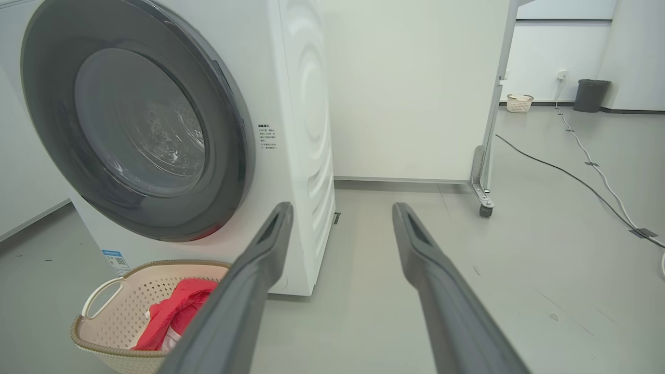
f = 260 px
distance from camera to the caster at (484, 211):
87.6 cm
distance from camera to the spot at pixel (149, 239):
59.0 cm
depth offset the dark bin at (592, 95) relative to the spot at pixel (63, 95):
151.2 cm
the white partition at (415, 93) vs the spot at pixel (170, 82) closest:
the spot at pixel (170, 82)
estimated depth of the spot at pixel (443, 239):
79.9 cm
